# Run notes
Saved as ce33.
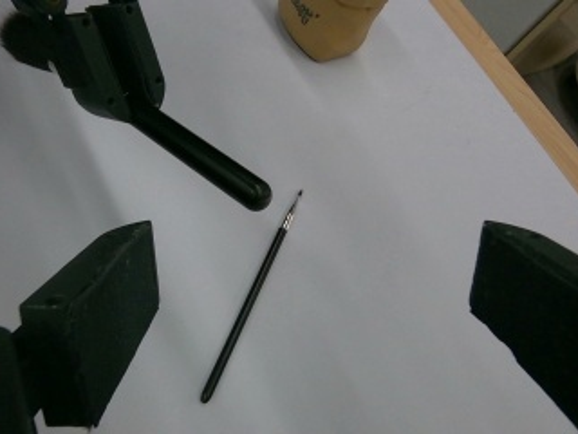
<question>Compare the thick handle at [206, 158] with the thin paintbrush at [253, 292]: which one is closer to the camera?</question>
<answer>thick handle</answer>
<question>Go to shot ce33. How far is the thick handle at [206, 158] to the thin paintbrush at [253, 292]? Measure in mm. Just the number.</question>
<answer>116</answer>
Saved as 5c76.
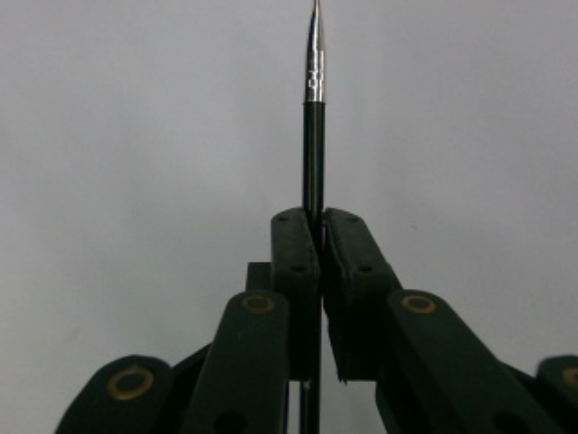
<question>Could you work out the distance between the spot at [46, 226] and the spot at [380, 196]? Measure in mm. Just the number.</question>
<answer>130</answer>
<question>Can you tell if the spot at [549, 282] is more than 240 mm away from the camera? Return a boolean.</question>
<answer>False</answer>
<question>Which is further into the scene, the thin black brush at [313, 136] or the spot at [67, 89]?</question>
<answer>spot at [67, 89]</answer>
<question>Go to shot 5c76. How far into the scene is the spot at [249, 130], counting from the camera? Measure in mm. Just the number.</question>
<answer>154</answer>
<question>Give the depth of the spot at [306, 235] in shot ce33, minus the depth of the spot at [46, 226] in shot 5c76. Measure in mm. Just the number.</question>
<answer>120</answer>
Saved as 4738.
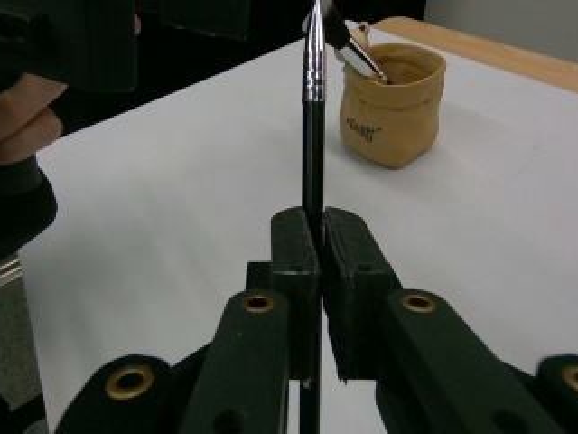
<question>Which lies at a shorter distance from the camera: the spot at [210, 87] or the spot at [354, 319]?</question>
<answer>spot at [354, 319]</answer>
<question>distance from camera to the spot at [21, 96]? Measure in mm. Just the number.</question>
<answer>170</answer>
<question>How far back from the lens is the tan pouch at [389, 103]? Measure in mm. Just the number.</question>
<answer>296</answer>
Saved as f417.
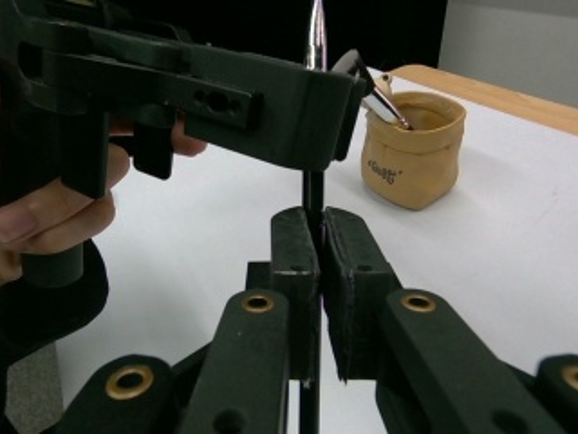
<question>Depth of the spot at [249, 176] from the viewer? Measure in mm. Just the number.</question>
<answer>424</answer>
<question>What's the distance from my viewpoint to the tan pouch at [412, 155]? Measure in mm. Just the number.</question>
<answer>311</answer>
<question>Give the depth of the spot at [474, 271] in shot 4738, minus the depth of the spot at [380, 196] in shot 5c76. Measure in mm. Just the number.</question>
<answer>105</answer>
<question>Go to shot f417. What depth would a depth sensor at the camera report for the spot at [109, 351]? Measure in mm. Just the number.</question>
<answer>273</answer>
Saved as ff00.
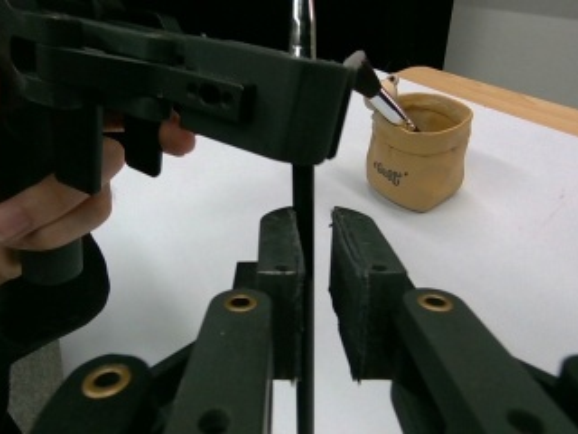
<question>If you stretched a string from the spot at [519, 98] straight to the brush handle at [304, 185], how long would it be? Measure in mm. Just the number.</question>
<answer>546</answer>
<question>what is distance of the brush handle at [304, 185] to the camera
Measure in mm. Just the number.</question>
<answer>90</answer>
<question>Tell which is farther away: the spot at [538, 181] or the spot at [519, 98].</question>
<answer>spot at [519, 98]</answer>
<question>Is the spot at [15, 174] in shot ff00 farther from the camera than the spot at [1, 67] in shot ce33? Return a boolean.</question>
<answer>False</answer>
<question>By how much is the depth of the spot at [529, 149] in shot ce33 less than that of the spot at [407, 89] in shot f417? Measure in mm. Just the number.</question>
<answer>143</answer>
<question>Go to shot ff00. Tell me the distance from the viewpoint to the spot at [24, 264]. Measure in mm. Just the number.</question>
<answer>159</answer>
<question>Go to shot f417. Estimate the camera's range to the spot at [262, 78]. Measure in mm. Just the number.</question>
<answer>96</answer>
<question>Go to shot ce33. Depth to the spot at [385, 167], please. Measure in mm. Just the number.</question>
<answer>323</answer>
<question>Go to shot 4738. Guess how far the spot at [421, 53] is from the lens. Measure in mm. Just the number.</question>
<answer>317</answer>
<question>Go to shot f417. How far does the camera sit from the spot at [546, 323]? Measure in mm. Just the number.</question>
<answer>247</answer>
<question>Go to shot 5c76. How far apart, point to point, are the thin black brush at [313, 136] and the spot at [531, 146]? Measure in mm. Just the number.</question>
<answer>108</answer>
